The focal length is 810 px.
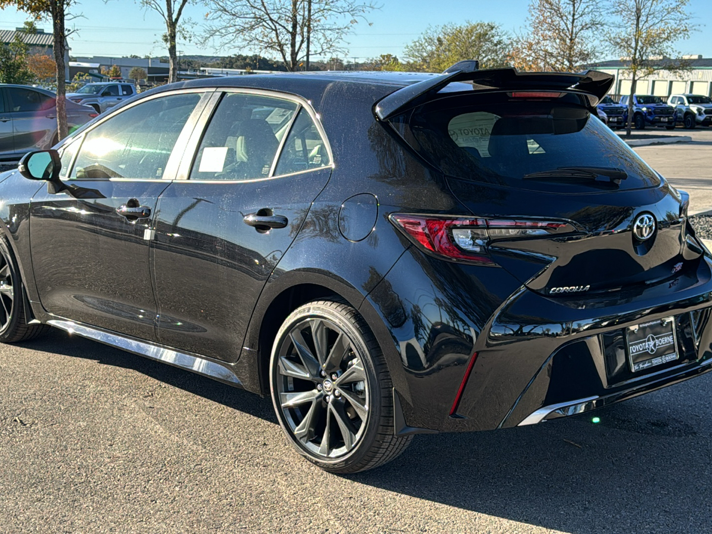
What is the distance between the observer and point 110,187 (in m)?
4.34

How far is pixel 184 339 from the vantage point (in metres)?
4.00

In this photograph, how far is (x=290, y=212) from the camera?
3485 mm

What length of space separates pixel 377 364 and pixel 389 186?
708mm

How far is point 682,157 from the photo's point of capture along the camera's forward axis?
22570 mm

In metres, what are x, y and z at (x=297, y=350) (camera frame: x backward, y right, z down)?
(-3.53, -0.26, 0.37)

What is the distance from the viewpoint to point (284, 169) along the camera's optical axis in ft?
11.9

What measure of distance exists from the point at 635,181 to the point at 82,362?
132 inches

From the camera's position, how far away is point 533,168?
3.26m

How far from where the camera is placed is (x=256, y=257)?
3.56m

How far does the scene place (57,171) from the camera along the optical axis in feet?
15.1

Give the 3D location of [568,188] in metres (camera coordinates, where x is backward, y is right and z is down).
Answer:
(-3.22, 0.84, -0.31)

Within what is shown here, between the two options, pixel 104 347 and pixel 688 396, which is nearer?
pixel 688 396

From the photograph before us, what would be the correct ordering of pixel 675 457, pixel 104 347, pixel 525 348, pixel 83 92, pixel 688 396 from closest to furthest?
1. pixel 525 348
2. pixel 675 457
3. pixel 688 396
4. pixel 104 347
5. pixel 83 92

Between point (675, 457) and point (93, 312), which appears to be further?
point (93, 312)

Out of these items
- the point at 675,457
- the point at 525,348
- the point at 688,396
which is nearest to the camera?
the point at 525,348

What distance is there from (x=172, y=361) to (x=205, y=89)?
55.2 inches

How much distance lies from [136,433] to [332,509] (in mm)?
1200

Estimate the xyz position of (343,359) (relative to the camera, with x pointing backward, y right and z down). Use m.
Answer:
(-3.38, -0.05, 0.39)

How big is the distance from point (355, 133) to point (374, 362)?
38.3 inches

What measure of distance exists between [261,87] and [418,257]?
4.55ft

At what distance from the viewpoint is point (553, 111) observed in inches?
142

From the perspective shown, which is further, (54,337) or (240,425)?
(54,337)
